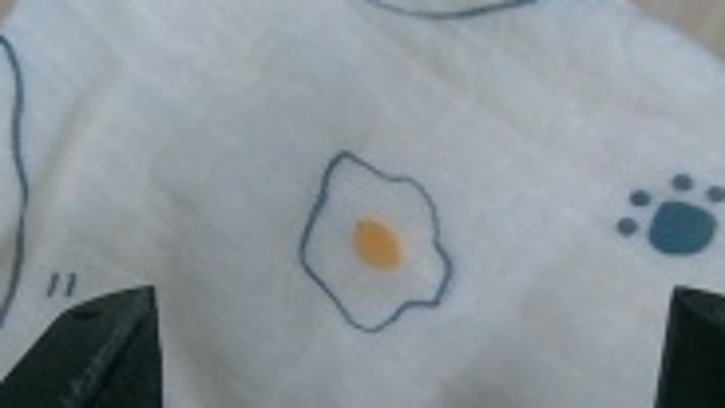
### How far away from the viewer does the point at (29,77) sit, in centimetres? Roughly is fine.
About 16cm.

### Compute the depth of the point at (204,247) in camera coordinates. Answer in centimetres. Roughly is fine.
About 15cm.

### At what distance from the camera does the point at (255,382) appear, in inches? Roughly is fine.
About 6in.

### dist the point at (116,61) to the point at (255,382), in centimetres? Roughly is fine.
About 6cm.

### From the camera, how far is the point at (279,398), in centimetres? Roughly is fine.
About 14cm.

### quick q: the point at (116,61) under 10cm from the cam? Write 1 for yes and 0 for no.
0

